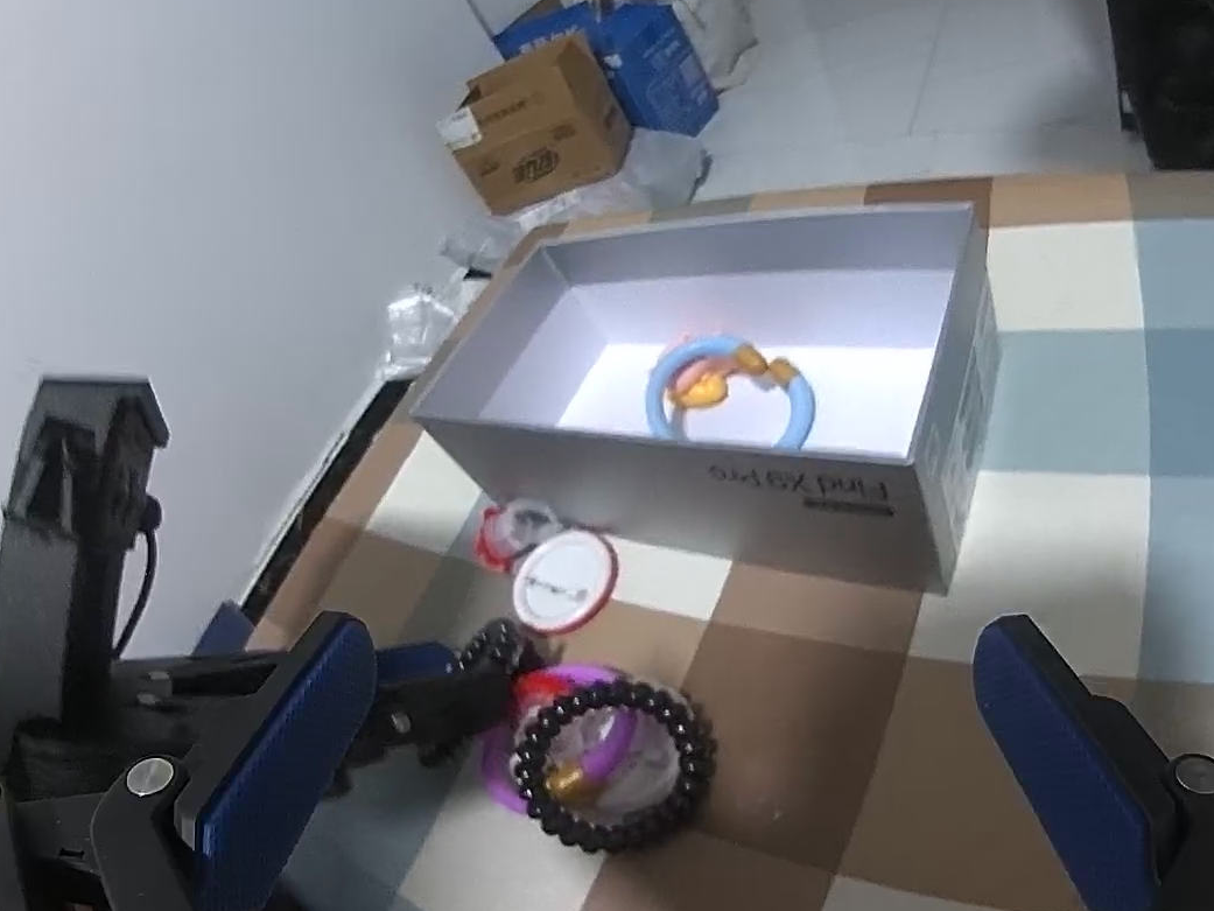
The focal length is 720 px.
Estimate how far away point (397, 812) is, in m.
0.206
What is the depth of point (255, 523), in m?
0.962
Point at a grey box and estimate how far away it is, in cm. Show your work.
Pixel: (869, 298)
Edges: (680, 547), (731, 215)
Span in pixels = sqrt((731 - 680)^2 + (547 - 215)^2) = 336 px
Real span ≈ 11.4 cm
Depth = focal length * real span / span in pixels = 720 * 11.4 / 336 = 24.4 cm
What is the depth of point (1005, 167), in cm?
95.7
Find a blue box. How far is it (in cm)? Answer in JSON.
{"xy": [643, 49], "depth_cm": 124.9}
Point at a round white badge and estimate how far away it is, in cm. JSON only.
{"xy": [565, 581], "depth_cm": 24.7}
